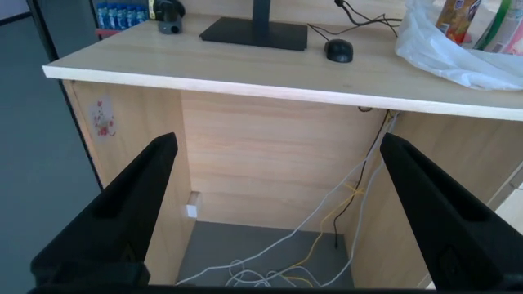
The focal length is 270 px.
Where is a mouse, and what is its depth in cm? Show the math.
Position in the image: (338, 47)
Endpoints: (325, 51), (352, 51)
Size in pixels = 352 - 325 = 27 px
Physical size ≈ 4.9 cm
Distance = focal length × physical size / size in pixels = 270 × 4.9 / 27 = 49.0 cm
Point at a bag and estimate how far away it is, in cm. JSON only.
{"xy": [484, 70], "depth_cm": 40.9}
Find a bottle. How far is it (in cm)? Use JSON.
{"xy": [122, 11], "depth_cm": 158.3}
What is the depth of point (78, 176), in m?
1.448
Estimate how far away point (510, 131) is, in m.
0.476
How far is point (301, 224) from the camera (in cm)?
122.9
